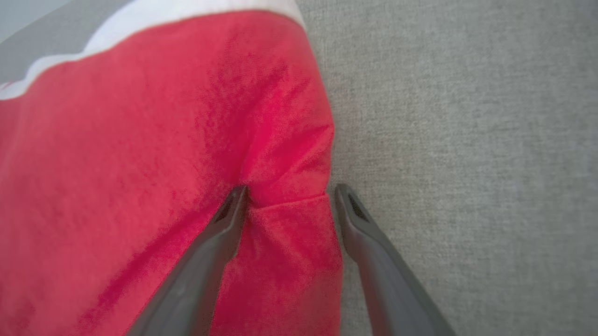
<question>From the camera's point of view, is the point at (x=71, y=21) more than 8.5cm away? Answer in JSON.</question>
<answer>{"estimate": true}</answer>
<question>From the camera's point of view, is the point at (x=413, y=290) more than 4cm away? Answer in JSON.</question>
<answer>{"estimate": true}</answer>
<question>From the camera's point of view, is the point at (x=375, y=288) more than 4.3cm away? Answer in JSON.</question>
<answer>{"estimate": true}</answer>
